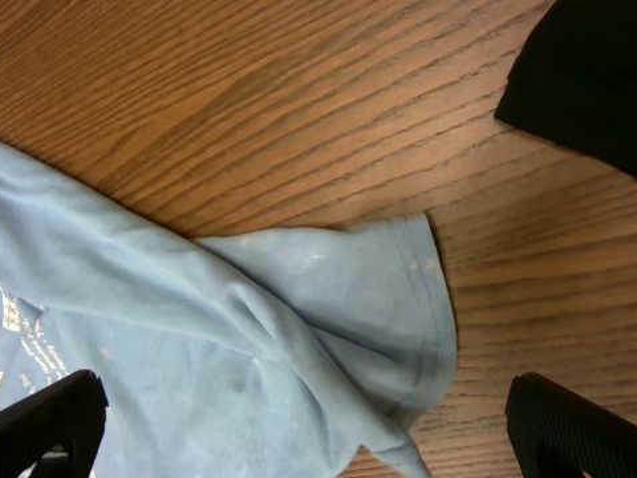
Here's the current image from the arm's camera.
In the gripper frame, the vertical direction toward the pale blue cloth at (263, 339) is down.
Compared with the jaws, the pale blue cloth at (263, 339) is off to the left.
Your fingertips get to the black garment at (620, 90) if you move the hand 11 cm right, 6 cm up and 9 cm forward.
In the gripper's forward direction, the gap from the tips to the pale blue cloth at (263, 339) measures 12 cm.
